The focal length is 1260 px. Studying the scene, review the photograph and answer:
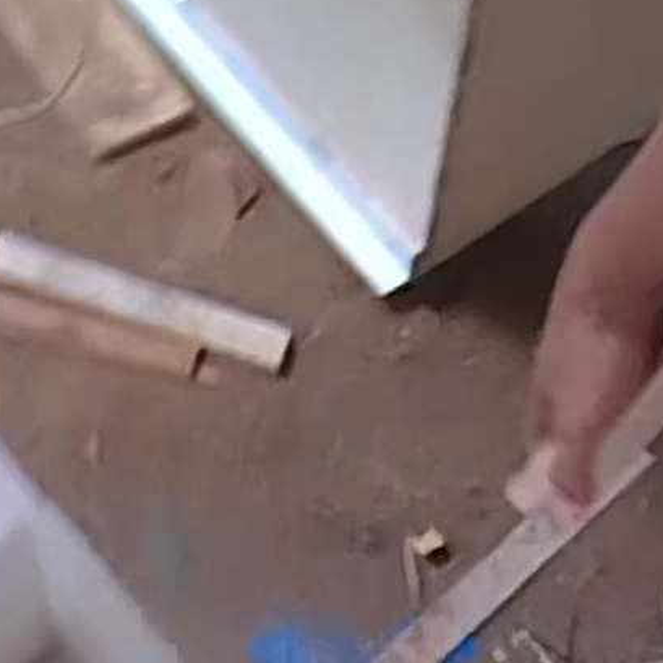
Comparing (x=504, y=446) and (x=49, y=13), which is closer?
(x=504, y=446)

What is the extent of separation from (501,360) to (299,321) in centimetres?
23.8

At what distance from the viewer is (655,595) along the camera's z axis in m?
1.438

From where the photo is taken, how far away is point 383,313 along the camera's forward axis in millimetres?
1549

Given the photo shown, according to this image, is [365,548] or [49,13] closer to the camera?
[365,548]

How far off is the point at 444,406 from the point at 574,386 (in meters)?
0.847

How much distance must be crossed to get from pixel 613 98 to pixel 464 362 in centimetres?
35.4

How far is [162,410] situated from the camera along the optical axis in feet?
4.830

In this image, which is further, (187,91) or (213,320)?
(187,91)

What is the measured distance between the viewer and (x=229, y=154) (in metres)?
1.630

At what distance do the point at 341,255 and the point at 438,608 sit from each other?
16.51 inches

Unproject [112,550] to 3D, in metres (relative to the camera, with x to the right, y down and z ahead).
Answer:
(-0.237, 0.234, 1.384)

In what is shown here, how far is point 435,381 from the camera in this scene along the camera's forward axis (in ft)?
5.004

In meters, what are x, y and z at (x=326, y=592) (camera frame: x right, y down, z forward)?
(-0.009, 0.273, 1.404)

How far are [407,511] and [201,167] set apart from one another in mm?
498

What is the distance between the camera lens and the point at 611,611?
1.431 m

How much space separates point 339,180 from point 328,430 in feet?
0.972

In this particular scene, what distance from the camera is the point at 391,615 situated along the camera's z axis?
1.401m

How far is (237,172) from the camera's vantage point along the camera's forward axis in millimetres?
1608

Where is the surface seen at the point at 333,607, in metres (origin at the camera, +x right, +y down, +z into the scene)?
(-0.003, 0.286, 1.395)

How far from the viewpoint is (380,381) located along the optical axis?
1.525m
